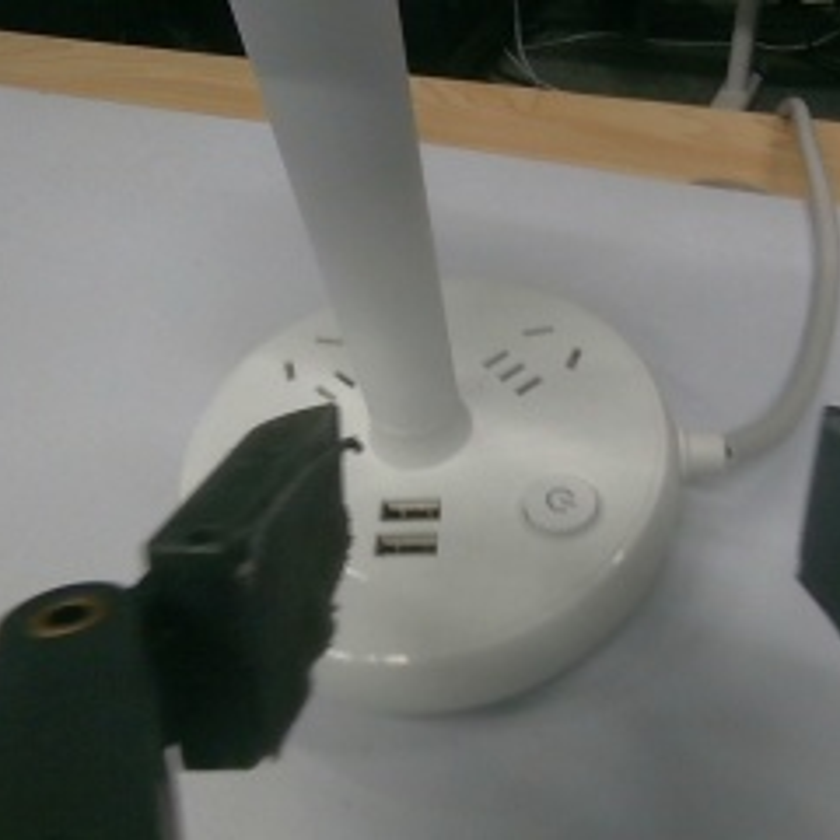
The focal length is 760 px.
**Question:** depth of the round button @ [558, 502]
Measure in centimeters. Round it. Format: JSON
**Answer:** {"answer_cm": 16}

